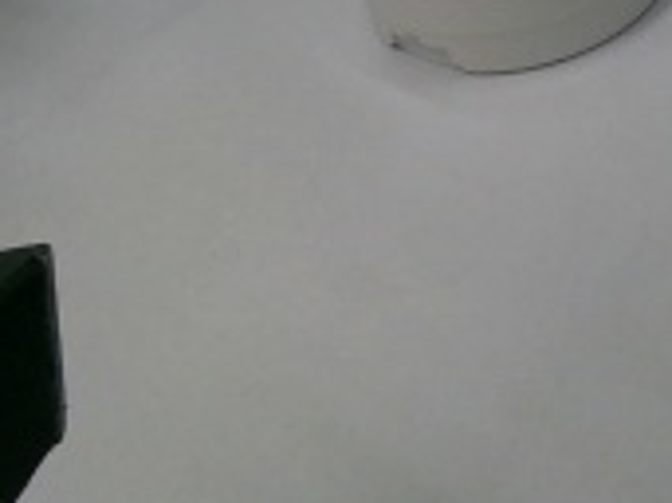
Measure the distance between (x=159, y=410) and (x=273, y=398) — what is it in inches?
1.20

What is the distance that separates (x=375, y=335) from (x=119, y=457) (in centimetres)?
6.8

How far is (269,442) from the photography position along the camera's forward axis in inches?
7.82

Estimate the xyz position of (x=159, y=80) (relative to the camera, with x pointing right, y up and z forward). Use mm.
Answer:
(-63, 61, 305)

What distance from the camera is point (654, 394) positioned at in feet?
0.571

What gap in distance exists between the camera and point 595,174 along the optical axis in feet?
0.703

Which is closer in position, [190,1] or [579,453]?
[579,453]

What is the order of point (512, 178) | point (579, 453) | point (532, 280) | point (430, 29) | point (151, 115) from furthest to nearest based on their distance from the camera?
point (151, 115)
point (430, 29)
point (512, 178)
point (532, 280)
point (579, 453)

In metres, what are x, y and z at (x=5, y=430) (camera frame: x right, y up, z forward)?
(-0.031, -0.017, 0.082)

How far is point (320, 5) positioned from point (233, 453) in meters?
0.169

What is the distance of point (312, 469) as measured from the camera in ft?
0.625

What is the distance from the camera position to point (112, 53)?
0.327m

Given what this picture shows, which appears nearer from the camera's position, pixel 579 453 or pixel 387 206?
pixel 579 453

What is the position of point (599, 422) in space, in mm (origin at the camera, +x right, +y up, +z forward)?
(54, -35, 175)

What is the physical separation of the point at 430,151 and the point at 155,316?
8.8cm

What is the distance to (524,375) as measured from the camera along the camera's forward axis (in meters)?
0.187

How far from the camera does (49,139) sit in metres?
0.304

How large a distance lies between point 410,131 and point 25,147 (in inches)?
5.70

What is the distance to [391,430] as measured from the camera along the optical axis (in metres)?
0.190

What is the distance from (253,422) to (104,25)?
20.5cm

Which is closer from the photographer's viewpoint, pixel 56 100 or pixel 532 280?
pixel 532 280

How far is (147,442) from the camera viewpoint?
0.210 metres

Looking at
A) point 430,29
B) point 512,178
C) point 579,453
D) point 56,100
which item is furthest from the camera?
point 56,100
